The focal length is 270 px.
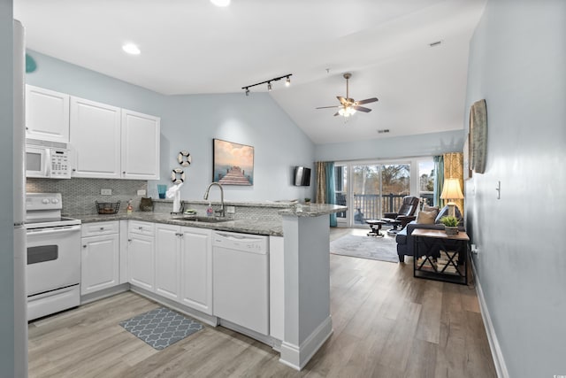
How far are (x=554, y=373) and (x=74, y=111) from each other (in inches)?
162

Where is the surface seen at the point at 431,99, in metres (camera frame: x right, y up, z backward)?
(3.25, 1.96, -5.86)

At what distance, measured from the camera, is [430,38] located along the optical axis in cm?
368

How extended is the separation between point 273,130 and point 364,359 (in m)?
5.73

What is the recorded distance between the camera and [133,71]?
11.2 ft

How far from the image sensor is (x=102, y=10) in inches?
88.5

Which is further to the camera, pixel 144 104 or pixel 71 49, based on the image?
pixel 144 104

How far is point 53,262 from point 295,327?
237cm

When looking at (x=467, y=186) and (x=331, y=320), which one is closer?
(x=331, y=320)

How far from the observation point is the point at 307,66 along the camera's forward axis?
4168mm

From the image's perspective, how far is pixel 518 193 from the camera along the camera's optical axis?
1.47 m

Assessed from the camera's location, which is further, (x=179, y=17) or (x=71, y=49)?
(x=71, y=49)

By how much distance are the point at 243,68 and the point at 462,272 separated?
4.17 m

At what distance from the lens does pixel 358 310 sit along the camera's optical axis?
8.63ft

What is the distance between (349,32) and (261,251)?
256 cm

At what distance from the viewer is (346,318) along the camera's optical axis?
2471mm

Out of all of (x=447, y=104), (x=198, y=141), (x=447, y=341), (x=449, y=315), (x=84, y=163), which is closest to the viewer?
(x=447, y=341)

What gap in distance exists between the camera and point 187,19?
7.92 ft

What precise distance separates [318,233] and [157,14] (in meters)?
2.33

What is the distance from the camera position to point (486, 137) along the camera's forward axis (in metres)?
2.37

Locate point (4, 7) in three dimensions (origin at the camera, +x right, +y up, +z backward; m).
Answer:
(-0.80, 0.52, -0.77)

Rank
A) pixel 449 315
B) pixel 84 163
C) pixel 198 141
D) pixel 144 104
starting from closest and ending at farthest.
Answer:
1. pixel 449 315
2. pixel 84 163
3. pixel 144 104
4. pixel 198 141

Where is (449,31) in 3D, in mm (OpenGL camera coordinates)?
(2230, 2105, -3570)
